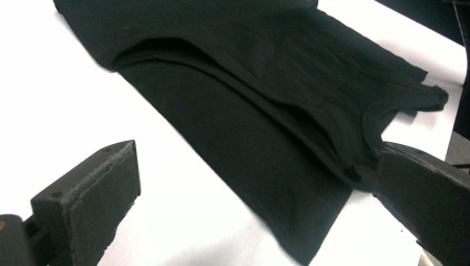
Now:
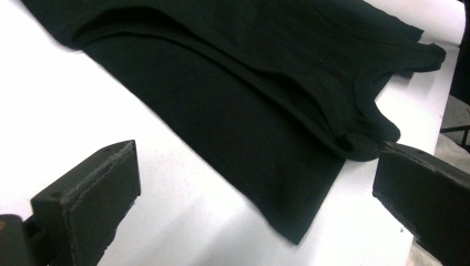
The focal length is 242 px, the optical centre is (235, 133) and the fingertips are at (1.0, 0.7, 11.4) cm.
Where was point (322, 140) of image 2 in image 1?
[331, 169]
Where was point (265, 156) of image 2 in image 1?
[277, 180]
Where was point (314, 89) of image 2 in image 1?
[325, 121]
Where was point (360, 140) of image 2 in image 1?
[367, 172]
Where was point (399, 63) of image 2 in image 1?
[404, 102]
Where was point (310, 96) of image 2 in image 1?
[322, 128]
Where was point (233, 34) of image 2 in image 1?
[253, 66]
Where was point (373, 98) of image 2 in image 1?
[379, 132]
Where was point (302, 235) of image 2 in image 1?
[311, 258]
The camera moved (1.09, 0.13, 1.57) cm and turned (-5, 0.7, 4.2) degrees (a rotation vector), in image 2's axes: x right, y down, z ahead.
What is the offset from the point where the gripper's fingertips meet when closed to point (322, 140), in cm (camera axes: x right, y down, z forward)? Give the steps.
Same point in image 1: (331, 169)
Lens distortion: small
With the camera's turn undone = (331, 169) rotated by (5, -0.7, -4.2) degrees = (328, 141)
Disparity in x = 328 - 322 = 6 px, too small to triangulate
Depth ≈ 16.5 cm
Right of the camera = (x - centre x) · depth / focal length = (322 - 235) · 16.5 / 242 = 5.9 cm
Down from the camera = (y - centre y) · depth / focal length = (140 - 133) · 16.5 / 242 = 0.5 cm
From the fingertips = (right, down, depth) - fingertips = (5.9, 0.5, 16.5) - (1.0, 0.7, 11.4) = (4.9, -0.2, 5.1) cm
Between the fingers? no
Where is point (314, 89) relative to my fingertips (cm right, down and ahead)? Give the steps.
Same point in image 1: (325, 121)
Lens distortion: small
With the camera's turn undone = (325, 121) rotated by (5, -0.7, -4.2) degrees = (321, 93)
Disparity in x = 321 - 314 = 7 px, too small to triangulate
Depth ≈ 19.0 cm
Right of the camera = (x - centre x) · depth / focal length = (314 - 235) · 19.0 / 242 = 6.2 cm
Down from the camera = (y - centre y) · depth / focal length = (89 - 133) · 19.0 / 242 = -3.5 cm
From the fingertips = (right, down, depth) - fingertips = (6.2, -3.5, 19.0) - (1.0, 0.7, 11.4) = (5.2, -4.2, 7.6) cm
Between the fingers? no
